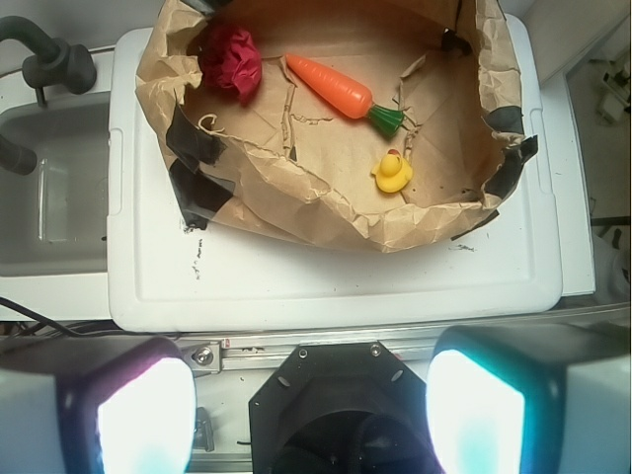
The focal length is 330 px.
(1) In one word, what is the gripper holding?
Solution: Nothing
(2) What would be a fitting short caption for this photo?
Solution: Toys in a brown paper bag
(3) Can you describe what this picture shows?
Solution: Seen from above, an open, crumpled brown paper container with black tape holds a few small colourful items on a white plastic surface beside a grey sink, with a gripper at the bottom edge.
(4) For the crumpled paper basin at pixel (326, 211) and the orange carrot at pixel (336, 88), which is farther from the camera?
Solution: The orange carrot
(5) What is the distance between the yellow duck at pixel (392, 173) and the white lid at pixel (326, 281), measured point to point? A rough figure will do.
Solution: 0.11 metres
